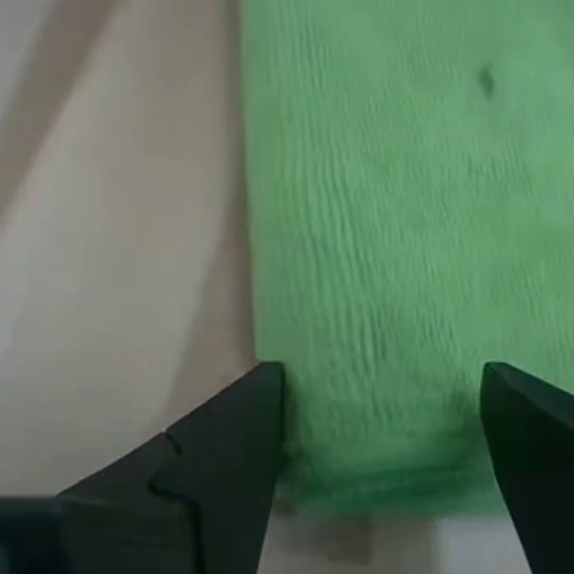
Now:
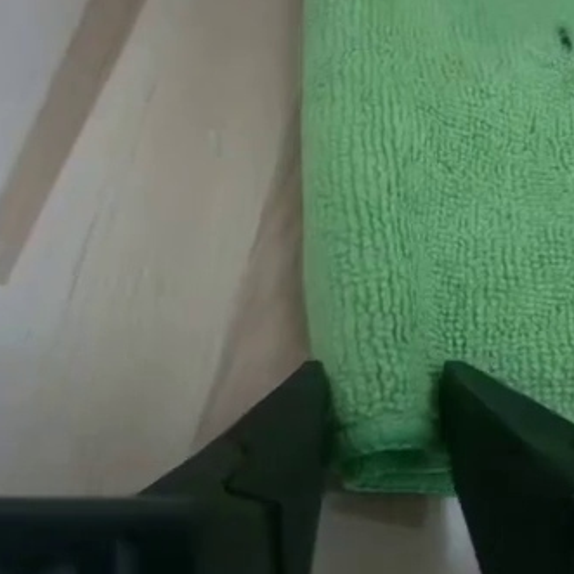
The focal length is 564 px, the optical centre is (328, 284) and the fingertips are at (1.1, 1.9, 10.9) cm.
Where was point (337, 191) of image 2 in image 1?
[294, 229]
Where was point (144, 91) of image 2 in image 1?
[93, 130]
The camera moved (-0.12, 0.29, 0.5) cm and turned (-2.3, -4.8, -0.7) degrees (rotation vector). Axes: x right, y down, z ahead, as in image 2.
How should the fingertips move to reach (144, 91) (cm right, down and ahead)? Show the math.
Match in image 1: (93, 130)
Lens distortion: small
With the camera's turn undone = (93, 130) rotated by (2.3, 4.8, 0.7) degrees = (146, 108)
Shift in y = 108 - 91 = 17 px
Pixels from centre = 108 - 284 = -176 px
Depth = (focal length * move down - pixels from centre * move ahead) / shift = (564 * 0.29 - (-176) * 0.5) / 17 = (163.56 - (-88)) / 17 = 251.56 / 17 = 14.8 cm
Right of the camera = (x - centre x) * depth / focal length = (144 - 328) * 14.8 / 564 = -4.8 cm
Down from the camera = (y - centre y) * depth / focal length = (91 - 284) * 14.8 / 564 = -5.1 cm
Offset = (right, down, depth) - fingertips = (-4.8, -5.1, 14.8) - (1.1, 1.9, 10.9) = (-5.9, -7.0, 3.9) cm
Between the fingers? no
